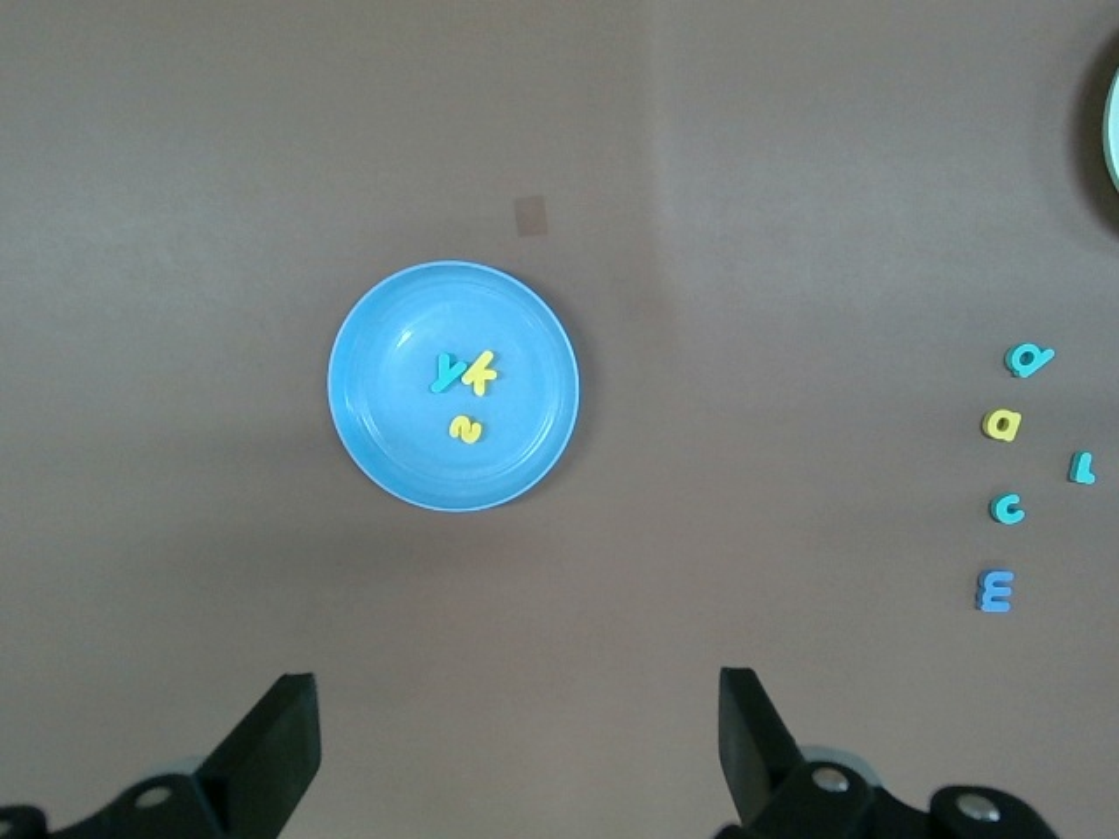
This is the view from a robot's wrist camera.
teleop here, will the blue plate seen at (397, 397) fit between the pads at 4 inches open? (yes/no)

No

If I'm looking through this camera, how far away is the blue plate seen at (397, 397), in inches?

21.7 inches

